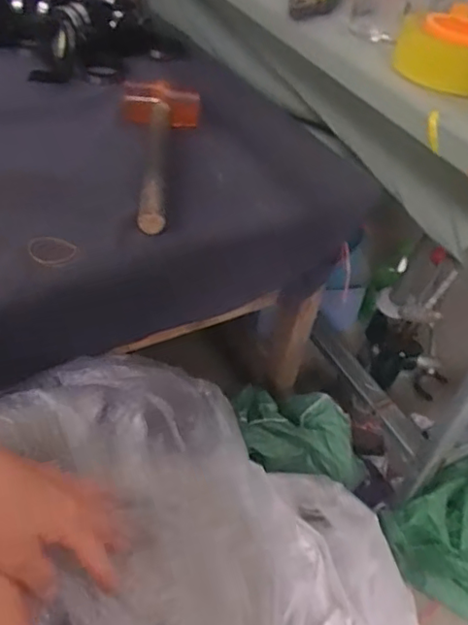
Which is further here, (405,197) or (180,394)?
(405,197)

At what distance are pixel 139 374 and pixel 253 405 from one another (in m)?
0.326

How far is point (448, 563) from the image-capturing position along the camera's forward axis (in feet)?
2.979

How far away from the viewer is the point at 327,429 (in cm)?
90.4

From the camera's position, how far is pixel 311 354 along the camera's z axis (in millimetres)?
1250

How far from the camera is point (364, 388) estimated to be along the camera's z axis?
0.982 meters

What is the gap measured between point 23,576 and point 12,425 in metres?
0.127

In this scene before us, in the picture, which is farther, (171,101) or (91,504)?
(171,101)

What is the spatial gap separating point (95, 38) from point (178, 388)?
645 millimetres

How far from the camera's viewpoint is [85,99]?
0.814 meters

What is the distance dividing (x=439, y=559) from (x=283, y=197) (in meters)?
0.610

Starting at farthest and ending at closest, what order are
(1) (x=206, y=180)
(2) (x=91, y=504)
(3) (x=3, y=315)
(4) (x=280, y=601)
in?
(1) (x=206, y=180)
(3) (x=3, y=315)
(4) (x=280, y=601)
(2) (x=91, y=504)

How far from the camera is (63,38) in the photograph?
0.887 metres

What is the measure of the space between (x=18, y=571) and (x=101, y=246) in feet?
1.139

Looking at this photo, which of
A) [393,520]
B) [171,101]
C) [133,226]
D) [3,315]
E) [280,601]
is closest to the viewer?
[280,601]

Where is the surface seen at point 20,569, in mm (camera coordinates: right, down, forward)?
(-132, 158, 365)

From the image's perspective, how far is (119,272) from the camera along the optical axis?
63.0 cm

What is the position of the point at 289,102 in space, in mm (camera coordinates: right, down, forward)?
(92, -347, 966)

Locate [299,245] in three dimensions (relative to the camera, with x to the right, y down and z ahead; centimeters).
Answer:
(7.9, -8.2, 70.8)

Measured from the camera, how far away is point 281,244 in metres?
0.696

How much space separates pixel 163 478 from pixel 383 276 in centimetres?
81.6

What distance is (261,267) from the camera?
0.691 m
